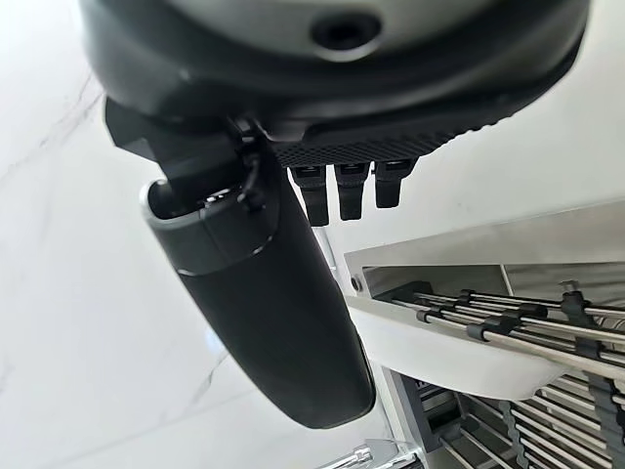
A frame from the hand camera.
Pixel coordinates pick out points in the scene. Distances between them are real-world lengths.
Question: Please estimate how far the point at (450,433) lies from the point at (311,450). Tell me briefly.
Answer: Best guess: 244 millimetres.

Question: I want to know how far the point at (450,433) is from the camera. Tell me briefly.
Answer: Roughly 358 millimetres from the viewpoint.

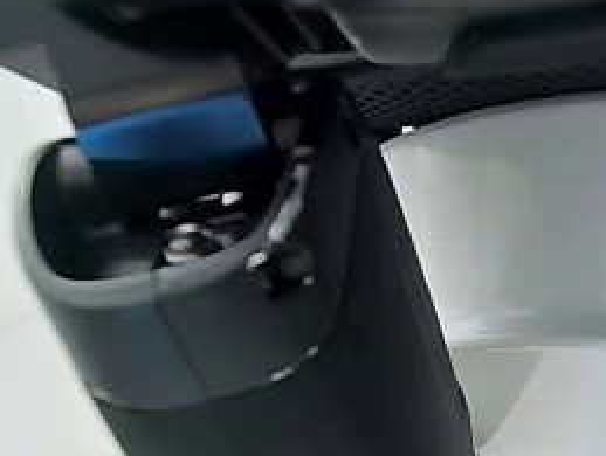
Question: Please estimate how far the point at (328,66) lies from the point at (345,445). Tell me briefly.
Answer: Best guess: 35 millimetres.

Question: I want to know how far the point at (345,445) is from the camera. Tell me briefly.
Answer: Roughly 65 millimetres from the viewpoint.

